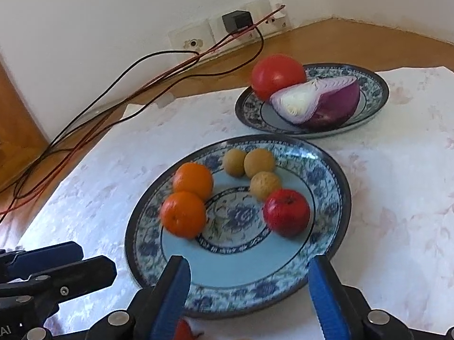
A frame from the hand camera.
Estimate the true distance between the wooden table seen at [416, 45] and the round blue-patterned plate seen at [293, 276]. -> 487 mm
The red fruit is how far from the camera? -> 183 mm
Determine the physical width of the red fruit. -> 33 mm
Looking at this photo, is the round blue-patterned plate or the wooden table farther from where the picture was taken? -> the wooden table
